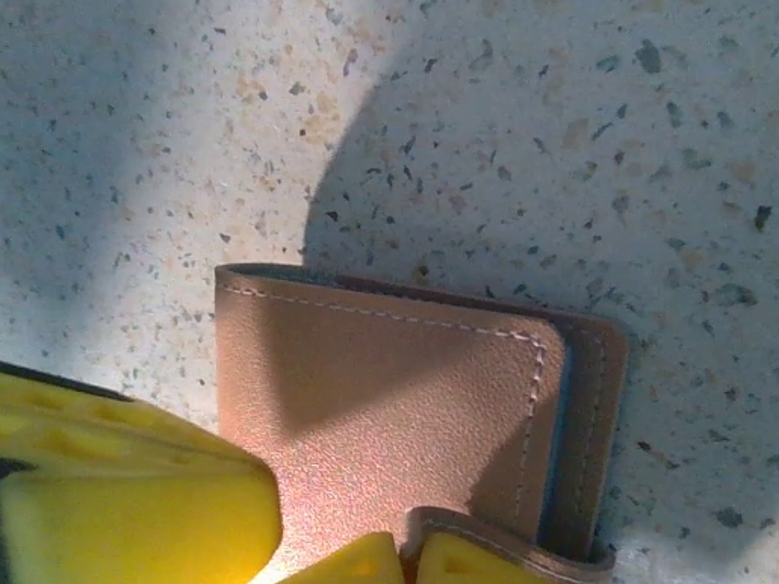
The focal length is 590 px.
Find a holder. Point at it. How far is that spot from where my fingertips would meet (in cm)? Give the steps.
Where the fingertips would meet: pixel (413, 569), depth ≈ 9.3 cm
Holder: pixel (387, 419), depth ≈ 10.3 cm
Forward = object depth - fingertip depth = 10.3 - 9.3 = 1.0 cm
Right of the fingertips ≈ -0.4 cm
Down from the fingertips ≈ -2.2 cm
Total distance = sqrt(forward^2 + right^2 + down^2) = sqrt(1.0^2 + (-0.4)^2 + (-2.2)^2) = 2.4 cm
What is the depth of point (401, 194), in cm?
11.4
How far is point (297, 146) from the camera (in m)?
0.123
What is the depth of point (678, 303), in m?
0.094
